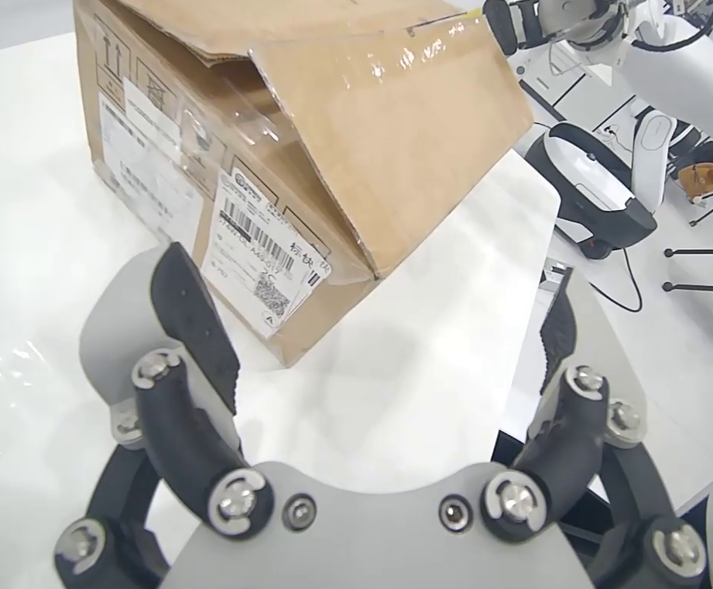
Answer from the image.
dist the surface at [101, 70] to the box near [309, 98] (cm)? 14.3
What distance is the surface at [349, 219] from the camera at (cm)? 17.0
Find the real distance, not the image one, between the surface at [349, 219] and the surface at [459, 360]. Give it in cm. 27.0
